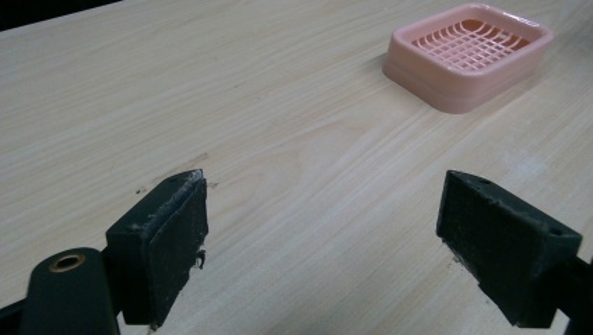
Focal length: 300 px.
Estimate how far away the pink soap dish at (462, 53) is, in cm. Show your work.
Actual span ≈ 12.7 cm
Edges: (400, 83), (542, 26)
Span in the image = √((542 − 400)² + (83 − 26)²) = 153 px
Distance = focal length × actual span / span in the image = 300 × 12.7 / 153 = 24.9 cm
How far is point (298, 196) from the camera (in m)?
0.192
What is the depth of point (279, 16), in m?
0.345
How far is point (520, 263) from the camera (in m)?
0.068
